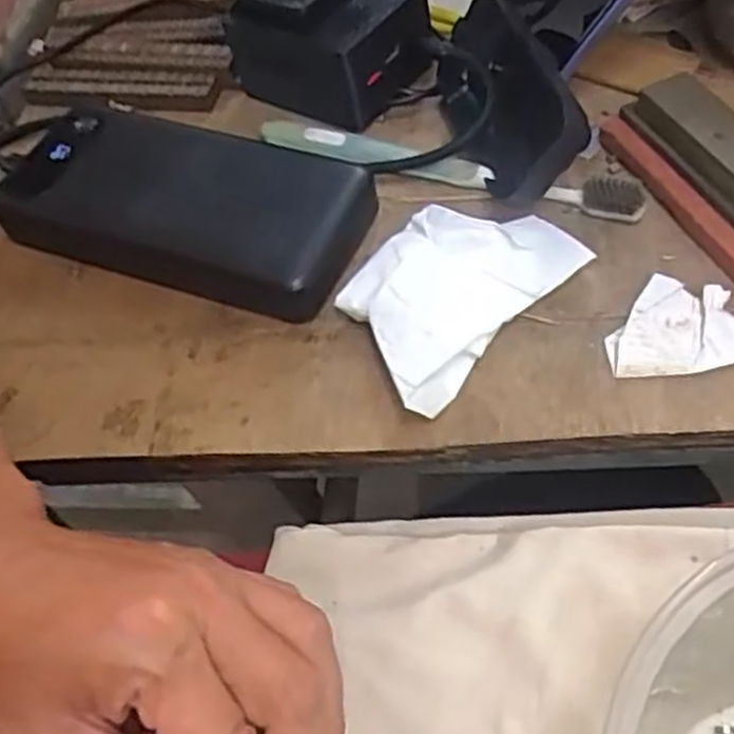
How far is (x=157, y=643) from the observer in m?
0.225

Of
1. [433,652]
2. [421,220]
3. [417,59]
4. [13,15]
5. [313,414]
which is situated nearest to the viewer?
[433,652]

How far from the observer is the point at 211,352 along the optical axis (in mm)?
330

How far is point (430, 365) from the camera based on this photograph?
284 mm

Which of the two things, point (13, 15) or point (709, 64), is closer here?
point (709, 64)

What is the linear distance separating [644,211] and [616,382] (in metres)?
0.086

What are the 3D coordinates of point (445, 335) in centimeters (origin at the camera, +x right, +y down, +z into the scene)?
(2.9, -1.2, 28.9)

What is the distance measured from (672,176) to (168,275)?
0.216 metres

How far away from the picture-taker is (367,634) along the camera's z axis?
0.925 ft

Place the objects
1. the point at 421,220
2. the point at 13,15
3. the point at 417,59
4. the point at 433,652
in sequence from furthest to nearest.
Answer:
the point at 13,15 → the point at 417,59 → the point at 421,220 → the point at 433,652

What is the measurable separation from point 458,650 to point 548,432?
79mm

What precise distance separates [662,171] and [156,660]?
0.263 meters

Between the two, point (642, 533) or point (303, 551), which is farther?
point (303, 551)

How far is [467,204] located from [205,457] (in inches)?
6.02

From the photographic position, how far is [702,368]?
11.32 inches

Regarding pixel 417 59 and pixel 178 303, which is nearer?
pixel 178 303

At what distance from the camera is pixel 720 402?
0.280 m

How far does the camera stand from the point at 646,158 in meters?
0.338

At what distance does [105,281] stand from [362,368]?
126 mm

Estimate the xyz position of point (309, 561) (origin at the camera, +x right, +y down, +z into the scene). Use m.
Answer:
(-0.019, 0.069, 0.303)

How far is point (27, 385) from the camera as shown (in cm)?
33.6

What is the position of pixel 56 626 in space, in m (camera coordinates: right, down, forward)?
(-0.079, 0.066, 0.229)

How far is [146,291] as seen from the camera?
0.354 m
